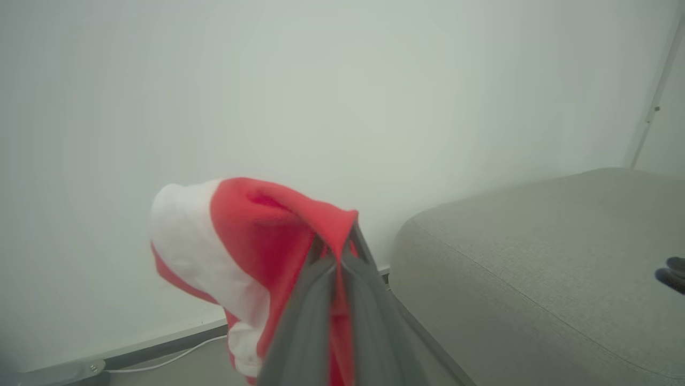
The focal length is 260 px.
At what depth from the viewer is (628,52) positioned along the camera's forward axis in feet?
3.325

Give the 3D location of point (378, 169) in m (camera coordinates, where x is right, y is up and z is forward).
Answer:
(0.098, 0.100, 0.761)

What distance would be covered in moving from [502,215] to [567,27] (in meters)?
0.738

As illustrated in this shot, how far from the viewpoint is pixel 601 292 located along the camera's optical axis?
382mm

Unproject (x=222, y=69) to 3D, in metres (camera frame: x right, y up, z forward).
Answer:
(-0.245, 0.268, 0.512)

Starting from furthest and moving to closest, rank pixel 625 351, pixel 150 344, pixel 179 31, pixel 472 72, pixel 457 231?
pixel 472 72
pixel 150 344
pixel 457 231
pixel 179 31
pixel 625 351

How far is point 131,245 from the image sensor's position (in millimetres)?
566

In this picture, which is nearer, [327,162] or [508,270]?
[508,270]

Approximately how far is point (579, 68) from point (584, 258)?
0.885 m

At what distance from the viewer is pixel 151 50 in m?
0.454

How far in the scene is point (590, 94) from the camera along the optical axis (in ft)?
3.355

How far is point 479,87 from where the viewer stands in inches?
30.82

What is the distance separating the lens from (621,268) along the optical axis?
417mm

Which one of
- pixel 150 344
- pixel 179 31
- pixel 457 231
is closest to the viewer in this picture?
pixel 179 31

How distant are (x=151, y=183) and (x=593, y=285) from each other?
831 mm

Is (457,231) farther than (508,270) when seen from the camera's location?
Yes

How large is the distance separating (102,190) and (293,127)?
0.414 m

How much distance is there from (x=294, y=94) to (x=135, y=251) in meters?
0.505

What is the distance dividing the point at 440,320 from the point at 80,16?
878 mm

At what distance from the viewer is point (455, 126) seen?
0.807 meters

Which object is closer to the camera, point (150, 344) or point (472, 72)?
point (150, 344)

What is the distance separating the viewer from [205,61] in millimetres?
496

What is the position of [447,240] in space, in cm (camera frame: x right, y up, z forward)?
(22.7, -8.1, 58.0)
